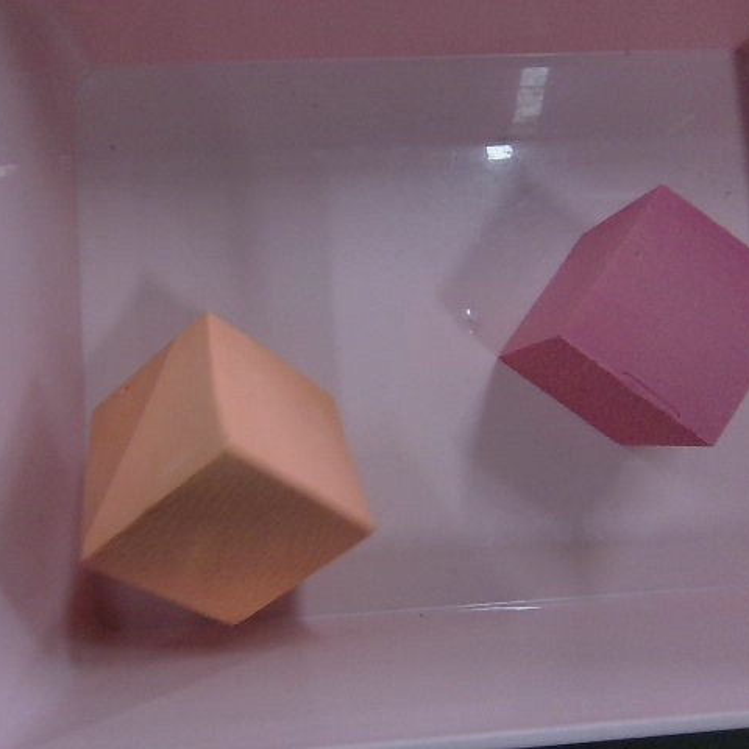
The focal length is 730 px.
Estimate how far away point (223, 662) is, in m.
0.241
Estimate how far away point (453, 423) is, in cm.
28.6
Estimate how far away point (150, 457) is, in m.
0.215
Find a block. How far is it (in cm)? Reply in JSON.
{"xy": [657, 323], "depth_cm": 23.2}
